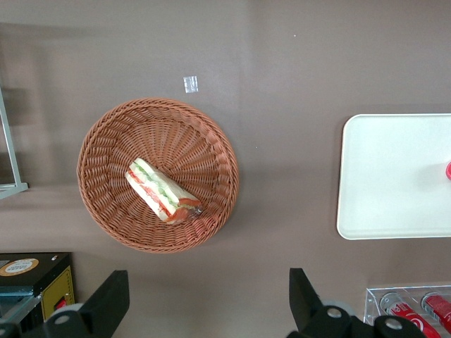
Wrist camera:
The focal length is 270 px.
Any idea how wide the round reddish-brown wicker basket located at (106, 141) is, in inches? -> Somewhere near 11.6 inches.
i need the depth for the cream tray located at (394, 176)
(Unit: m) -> Around 0.566 metres.
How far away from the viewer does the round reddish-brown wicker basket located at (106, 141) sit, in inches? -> Close to 20.1 inches.
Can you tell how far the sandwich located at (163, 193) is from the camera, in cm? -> Estimated at 45.6 centimetres.
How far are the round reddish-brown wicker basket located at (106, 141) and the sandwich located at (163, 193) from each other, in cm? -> approx 16.2 centimetres
